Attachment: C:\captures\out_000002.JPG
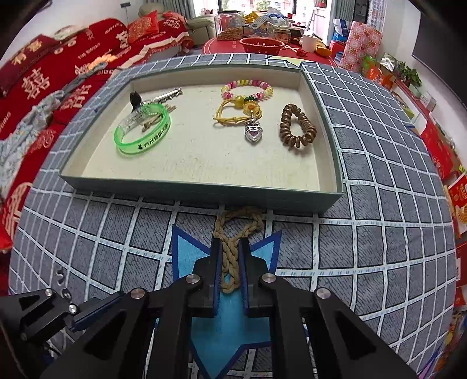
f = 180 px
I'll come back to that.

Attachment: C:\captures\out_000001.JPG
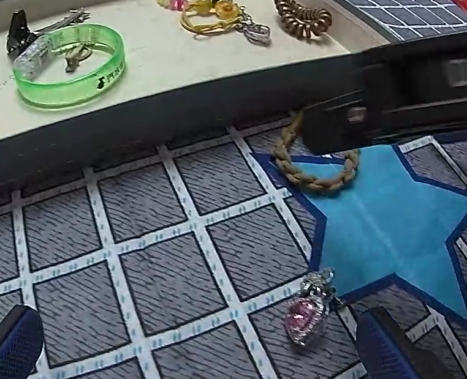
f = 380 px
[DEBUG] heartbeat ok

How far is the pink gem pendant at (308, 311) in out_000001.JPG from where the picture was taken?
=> 12.8 cm
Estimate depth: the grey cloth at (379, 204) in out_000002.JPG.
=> 13.5 cm
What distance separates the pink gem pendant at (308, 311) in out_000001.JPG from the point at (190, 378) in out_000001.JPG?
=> 4.8 cm
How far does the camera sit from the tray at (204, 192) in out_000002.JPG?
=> 12.7 cm
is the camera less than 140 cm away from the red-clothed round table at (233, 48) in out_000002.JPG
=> yes
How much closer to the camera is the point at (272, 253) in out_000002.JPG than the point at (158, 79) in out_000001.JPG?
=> 9.6 cm
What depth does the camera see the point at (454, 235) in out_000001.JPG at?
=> 17.1 cm
